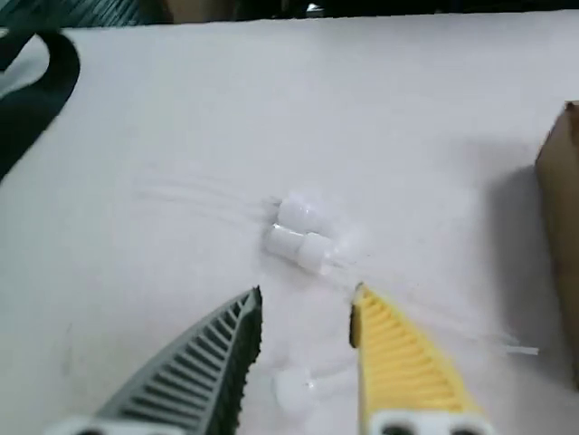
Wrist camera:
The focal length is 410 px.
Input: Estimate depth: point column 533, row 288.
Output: Roughly 22.4 centimetres
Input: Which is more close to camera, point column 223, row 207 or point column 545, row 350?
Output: Point column 545, row 350
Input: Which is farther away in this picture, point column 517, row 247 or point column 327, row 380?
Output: Point column 517, row 247
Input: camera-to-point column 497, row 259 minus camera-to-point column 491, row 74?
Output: Roughly -8.6 centimetres
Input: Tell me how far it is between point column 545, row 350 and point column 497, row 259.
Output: Roughly 5.3 centimetres
